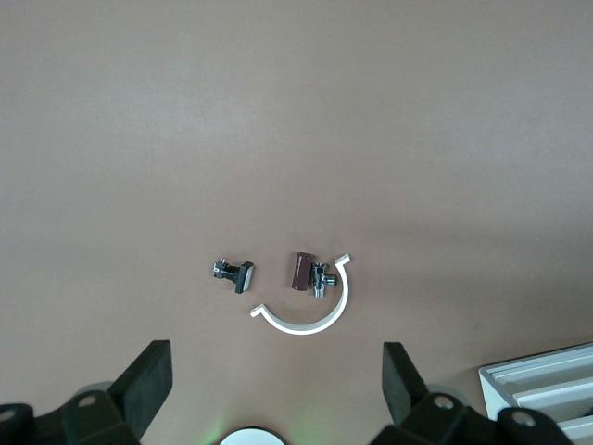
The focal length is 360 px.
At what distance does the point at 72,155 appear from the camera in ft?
1.989

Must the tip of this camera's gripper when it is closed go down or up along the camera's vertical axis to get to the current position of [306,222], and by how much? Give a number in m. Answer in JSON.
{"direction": "up", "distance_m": 0.068}

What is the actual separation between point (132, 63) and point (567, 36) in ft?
2.272

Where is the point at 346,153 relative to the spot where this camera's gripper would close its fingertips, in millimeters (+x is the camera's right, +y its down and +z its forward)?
(89, -183, 432)

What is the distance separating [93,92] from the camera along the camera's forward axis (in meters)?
0.588

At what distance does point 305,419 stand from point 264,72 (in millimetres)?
628

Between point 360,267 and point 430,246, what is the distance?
12.5 centimetres

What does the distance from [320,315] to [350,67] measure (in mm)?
423

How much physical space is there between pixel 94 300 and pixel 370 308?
0.501m

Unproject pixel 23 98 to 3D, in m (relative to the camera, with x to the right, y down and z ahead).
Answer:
(-0.459, -0.212, 0.592)

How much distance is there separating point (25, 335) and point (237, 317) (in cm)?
40.1

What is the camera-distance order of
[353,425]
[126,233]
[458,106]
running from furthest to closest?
[353,425], [126,233], [458,106]

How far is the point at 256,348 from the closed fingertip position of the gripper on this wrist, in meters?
0.524

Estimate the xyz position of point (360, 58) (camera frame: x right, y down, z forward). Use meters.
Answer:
(0.098, -0.267, 0.570)

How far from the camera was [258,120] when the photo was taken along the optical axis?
59.0cm

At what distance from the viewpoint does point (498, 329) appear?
2.109 feet

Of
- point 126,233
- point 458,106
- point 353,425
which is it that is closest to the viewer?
point 458,106

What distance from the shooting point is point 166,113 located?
591 mm

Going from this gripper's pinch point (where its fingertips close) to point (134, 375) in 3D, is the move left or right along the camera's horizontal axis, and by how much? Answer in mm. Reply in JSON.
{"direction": "left", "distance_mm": 46}

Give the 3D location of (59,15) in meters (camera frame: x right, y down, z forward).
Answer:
(-0.382, -0.337, 0.569)

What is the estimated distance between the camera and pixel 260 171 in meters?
0.605

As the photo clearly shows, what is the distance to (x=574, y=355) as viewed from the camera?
24.84 inches

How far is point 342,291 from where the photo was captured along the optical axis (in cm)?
63.6

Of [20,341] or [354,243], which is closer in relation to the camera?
[354,243]

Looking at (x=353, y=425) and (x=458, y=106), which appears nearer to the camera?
(x=458, y=106)

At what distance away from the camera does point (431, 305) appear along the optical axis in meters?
0.637
